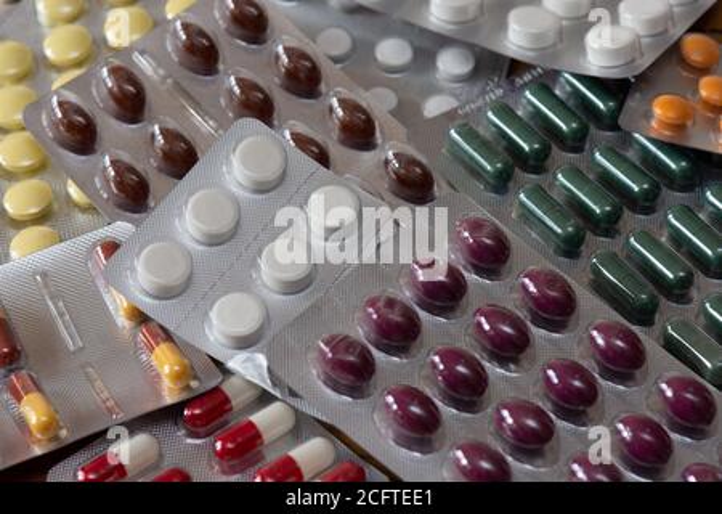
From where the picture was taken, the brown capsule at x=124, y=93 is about 45 cm away.
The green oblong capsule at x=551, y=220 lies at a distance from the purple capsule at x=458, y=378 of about 5 cm.
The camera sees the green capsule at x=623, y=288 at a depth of 43 cm.
